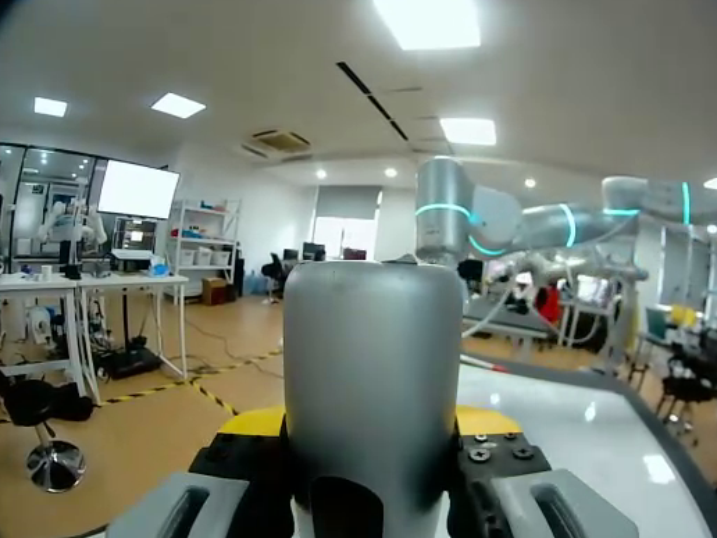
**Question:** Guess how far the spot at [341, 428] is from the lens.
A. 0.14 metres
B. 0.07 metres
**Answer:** B

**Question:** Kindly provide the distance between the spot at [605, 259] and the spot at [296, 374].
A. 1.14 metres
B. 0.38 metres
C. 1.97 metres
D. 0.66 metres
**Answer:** C

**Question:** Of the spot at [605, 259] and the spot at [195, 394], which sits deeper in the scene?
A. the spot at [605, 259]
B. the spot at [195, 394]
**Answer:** B

